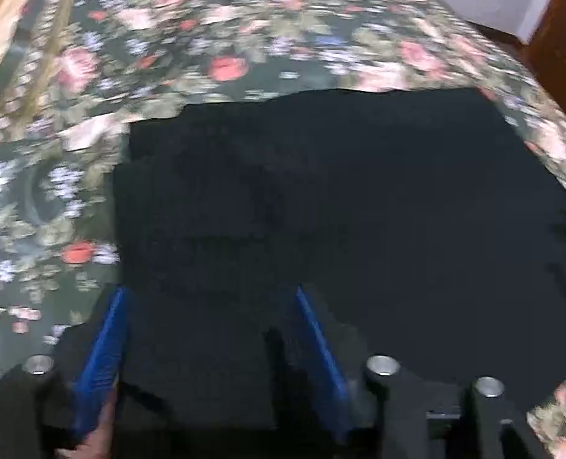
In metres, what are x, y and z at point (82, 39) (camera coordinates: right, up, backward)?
(-0.228, 0.224, -0.356)

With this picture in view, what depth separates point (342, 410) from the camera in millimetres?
71

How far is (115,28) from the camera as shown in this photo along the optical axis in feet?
1.287

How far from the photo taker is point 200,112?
0.217 m

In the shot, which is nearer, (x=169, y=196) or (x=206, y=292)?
(x=206, y=292)

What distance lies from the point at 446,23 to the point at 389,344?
1.560ft

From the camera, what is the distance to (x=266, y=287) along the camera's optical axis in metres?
0.162

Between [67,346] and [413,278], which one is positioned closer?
[67,346]

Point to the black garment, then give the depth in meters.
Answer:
(333, 219), 0.187 meters

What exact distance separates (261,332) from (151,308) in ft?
0.155

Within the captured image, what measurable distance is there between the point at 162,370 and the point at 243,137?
5.17 inches

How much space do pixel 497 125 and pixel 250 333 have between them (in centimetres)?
26.3

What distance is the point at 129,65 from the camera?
38.9 cm

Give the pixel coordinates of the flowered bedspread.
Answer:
(210, 4)

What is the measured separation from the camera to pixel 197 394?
0.414ft

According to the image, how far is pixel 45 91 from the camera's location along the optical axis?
12.32 inches

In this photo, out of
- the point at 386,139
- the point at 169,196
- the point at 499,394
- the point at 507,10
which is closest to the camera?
the point at 499,394

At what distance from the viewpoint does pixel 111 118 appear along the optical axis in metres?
0.271

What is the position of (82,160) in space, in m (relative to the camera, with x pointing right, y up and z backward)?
(-0.146, 0.050, -0.246)
